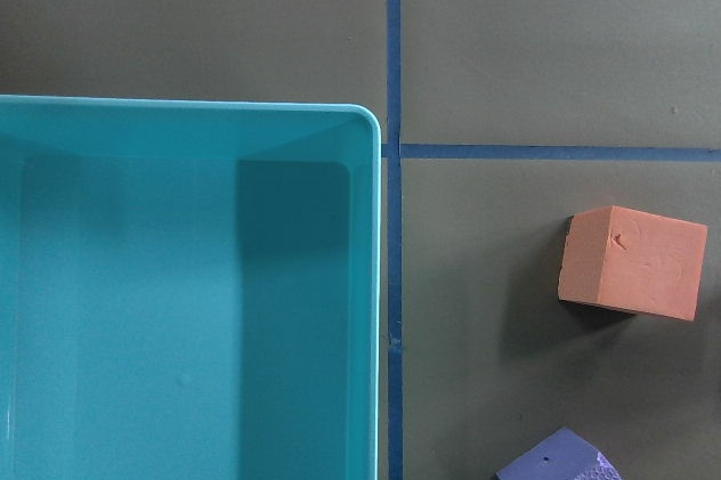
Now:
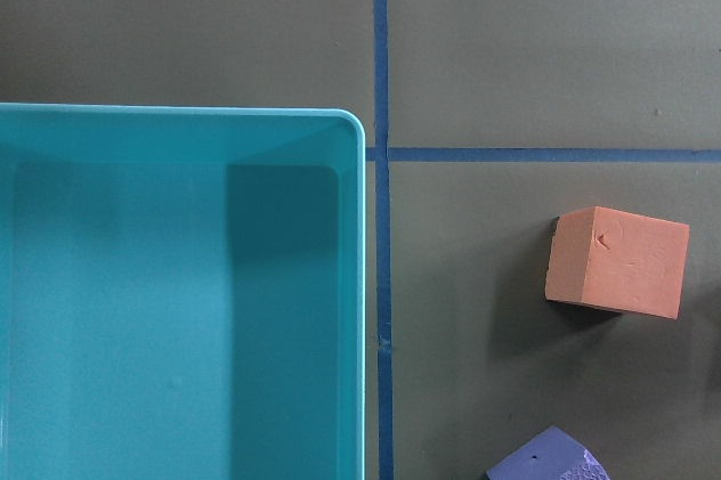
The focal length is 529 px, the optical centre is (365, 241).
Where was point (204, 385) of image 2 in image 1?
[212, 383]
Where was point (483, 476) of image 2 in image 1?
[493, 477]
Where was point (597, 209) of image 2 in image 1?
[613, 208]
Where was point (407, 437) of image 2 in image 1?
[417, 437]
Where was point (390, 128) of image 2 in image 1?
[403, 124]
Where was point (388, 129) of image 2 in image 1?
[400, 125]
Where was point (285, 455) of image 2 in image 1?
[294, 454]
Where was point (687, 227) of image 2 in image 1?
[704, 228]
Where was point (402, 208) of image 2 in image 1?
[414, 205]
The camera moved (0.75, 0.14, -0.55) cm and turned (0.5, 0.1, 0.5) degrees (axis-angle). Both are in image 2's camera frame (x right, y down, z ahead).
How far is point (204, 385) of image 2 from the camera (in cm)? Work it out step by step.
Match in image 1: (212, 383)
Lens distortion: small
With the camera's turn undone = (212, 383) rotated by (-0.5, -0.1, -0.5) degrees = (212, 389)
Parallax in x = 212 - 204 = 8 px, too small to triangulate
Estimated depth ≈ 36.8 cm
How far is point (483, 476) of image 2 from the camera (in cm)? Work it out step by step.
Match in image 1: (493, 477)
Lens distortion: small
With the camera's turn undone = (493, 477) rotated by (-0.5, -0.1, -0.5) degrees = (495, 481)
Parallax in x = 495 - 483 = 12 px
Pixels from centre = 495 - 365 = 130 px
Depth = (focal length × move right - pixels from centre × move ahead) / parallax = (529 × 0.75 - 130 × (-0.55)) / 12 = (396.75 - (-71.5)) / 12 = 468.25 / 12 = 39.0 cm
